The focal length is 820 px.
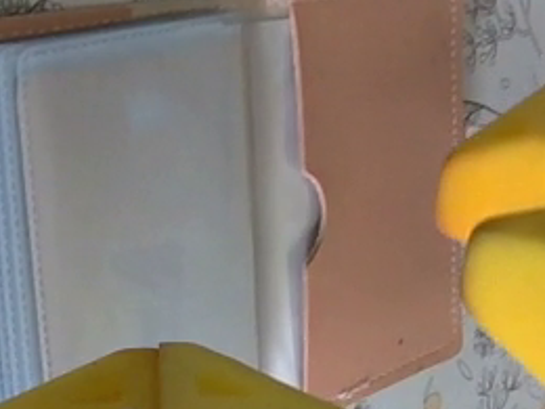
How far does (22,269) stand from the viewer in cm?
13.5

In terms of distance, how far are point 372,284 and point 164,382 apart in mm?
137

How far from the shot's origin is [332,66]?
7.55 inches

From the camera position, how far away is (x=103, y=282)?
0.481 feet

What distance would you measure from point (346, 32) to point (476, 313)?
0.275ft

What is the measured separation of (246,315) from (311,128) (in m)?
0.045

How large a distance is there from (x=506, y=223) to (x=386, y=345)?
4.03 inches

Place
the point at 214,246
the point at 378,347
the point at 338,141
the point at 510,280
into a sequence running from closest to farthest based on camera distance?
the point at 510,280 → the point at 214,246 → the point at 338,141 → the point at 378,347

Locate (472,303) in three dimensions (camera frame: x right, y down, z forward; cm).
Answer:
(3.0, 1.4, 13.2)

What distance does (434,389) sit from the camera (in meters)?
0.284

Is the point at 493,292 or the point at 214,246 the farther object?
the point at 214,246

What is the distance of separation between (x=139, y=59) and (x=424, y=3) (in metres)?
0.093

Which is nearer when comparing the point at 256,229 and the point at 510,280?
the point at 510,280

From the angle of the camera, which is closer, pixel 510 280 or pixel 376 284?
pixel 510 280

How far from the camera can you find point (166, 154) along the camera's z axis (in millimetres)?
153

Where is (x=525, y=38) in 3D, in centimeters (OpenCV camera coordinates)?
(8.8, -5.9, 29.7)

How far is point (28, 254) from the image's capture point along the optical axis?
13.5 centimetres

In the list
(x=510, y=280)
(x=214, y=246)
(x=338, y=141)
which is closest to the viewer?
(x=510, y=280)

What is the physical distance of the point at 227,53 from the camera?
160 millimetres

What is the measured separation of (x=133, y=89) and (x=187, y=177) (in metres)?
0.023

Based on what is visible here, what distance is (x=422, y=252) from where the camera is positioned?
0.744 feet

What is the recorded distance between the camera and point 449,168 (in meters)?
0.154

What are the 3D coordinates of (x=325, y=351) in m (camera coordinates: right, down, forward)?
(0.012, 0.035, 0.208)
